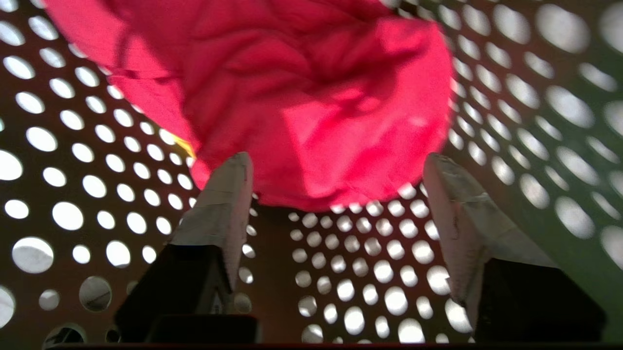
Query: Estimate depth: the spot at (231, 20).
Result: I'd say 249 mm.
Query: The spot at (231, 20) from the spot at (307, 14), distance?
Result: Approximately 61 mm.
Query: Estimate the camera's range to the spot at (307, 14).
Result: Approximately 250 mm.
